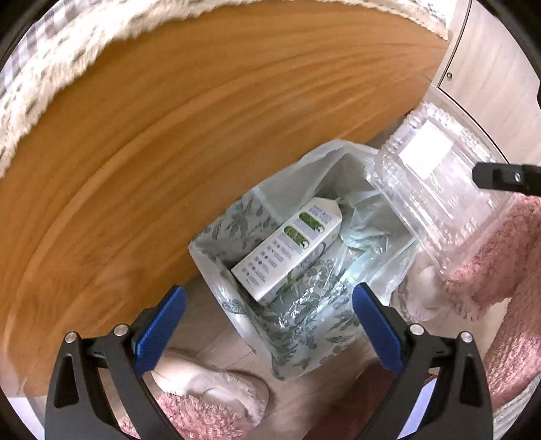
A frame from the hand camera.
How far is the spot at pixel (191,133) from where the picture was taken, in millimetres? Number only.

130

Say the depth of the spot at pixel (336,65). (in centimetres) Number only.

16.0

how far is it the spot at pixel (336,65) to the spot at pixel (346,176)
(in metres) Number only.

0.153

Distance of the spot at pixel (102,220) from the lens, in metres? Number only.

0.123

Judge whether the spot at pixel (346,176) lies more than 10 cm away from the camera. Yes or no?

Yes.

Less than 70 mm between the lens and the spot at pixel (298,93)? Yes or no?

No.

